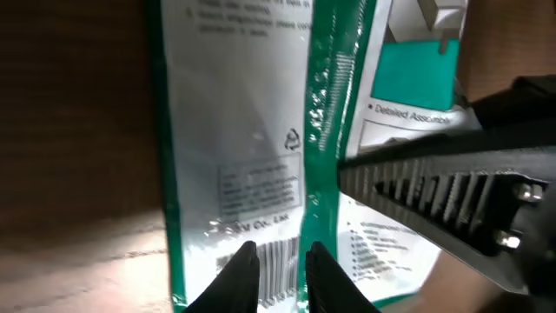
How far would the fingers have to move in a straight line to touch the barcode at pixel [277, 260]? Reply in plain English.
The gap from the gripper tips to the barcode at pixel [277, 260] is around 2.8 centimetres.
